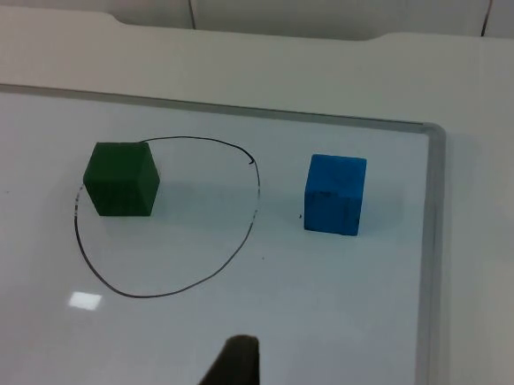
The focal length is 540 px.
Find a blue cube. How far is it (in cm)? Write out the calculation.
Pixel: (334, 194)
Opposite edges: (329, 233), (338, 156)
Span in pixels = sqrt((338 - 329)^2 + (233 - 156)^2) = 78 px
True span: about 6.8 cm
Distance from the camera = focal length * true span / span in pixels = 540 * 6.8 / 78 = 47.1 cm
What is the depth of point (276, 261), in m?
0.46
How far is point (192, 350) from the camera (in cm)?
41.2
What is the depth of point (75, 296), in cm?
45.1
